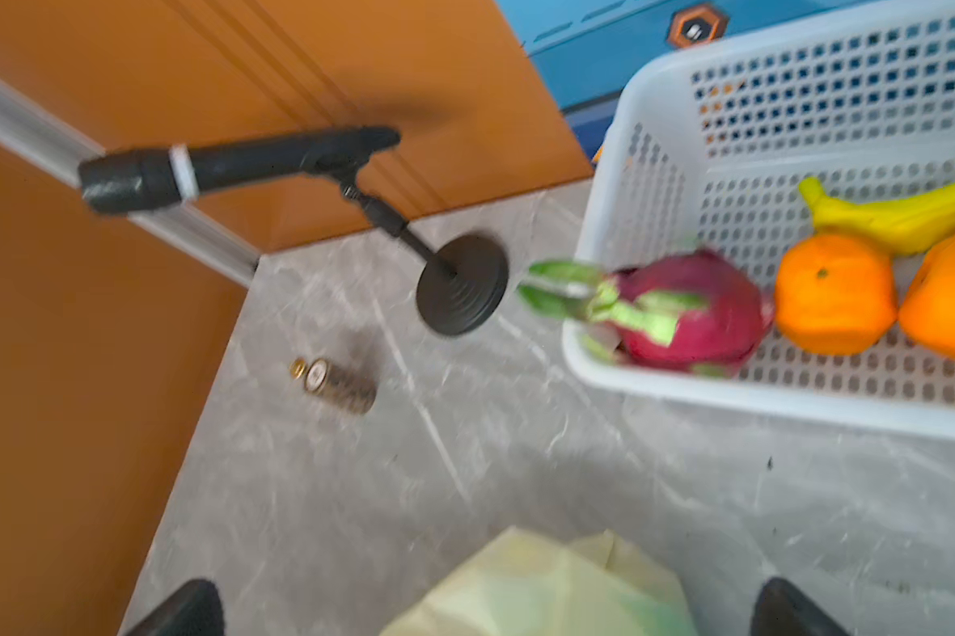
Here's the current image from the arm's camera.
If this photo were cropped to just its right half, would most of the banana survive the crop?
yes

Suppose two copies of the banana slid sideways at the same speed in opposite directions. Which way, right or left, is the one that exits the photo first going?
right

